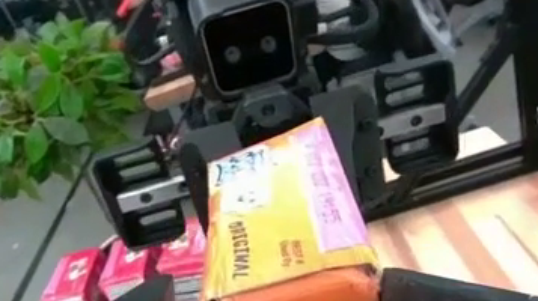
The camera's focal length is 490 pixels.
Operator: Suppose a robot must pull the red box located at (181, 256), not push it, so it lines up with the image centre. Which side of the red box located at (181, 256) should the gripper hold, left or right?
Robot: right
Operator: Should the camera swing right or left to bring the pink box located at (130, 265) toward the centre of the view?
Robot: left
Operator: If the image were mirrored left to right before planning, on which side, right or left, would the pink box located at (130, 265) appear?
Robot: right
